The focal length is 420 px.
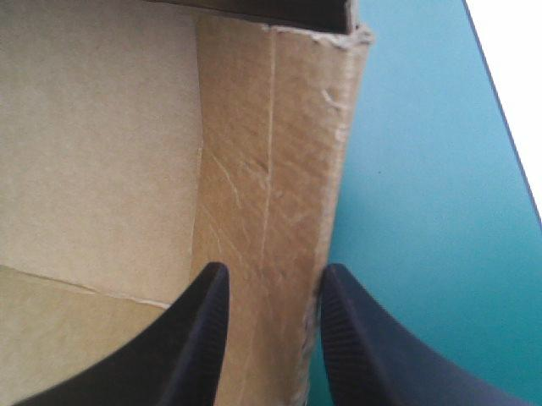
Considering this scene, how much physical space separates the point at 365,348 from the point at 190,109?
0.607ft

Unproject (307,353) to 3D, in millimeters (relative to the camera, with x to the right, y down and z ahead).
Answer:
(12, 54, 133)

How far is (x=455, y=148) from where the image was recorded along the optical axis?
0.252 metres

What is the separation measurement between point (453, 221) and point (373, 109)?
0.083 meters

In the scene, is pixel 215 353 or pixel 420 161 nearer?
pixel 215 353

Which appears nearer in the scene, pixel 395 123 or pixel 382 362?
pixel 382 362

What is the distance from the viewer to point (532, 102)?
0.248 m

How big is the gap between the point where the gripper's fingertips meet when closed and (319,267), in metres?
0.015

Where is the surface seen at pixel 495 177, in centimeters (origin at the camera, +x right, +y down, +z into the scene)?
(13.4, -0.4, 25.1)

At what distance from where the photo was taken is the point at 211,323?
0.309 feet

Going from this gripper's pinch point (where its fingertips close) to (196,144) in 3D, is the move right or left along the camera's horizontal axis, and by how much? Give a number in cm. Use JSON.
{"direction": "left", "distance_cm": 4.4}

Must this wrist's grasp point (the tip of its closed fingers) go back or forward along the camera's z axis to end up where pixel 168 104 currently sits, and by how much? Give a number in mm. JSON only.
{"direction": "forward", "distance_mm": 113}

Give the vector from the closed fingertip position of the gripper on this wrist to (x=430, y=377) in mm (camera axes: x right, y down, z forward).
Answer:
(24, -1, -54)

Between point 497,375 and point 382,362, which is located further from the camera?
point 497,375

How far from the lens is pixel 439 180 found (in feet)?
0.835

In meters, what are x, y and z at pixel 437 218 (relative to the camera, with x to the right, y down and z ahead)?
(0.102, 0.022, 0.256)

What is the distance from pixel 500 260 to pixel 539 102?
9.6cm

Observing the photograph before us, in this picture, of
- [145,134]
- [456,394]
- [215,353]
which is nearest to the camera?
[456,394]

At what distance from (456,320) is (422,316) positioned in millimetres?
21

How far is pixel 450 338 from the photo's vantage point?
260 millimetres

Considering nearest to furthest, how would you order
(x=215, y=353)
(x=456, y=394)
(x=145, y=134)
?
(x=456, y=394), (x=215, y=353), (x=145, y=134)

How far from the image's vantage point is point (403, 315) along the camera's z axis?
0.262m

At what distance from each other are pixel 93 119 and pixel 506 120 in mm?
240

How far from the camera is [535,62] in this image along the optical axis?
0.246m

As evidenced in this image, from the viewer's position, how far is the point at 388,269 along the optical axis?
26.1 centimetres

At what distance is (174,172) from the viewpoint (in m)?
0.249

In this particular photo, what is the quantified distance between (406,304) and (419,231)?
4.7 cm
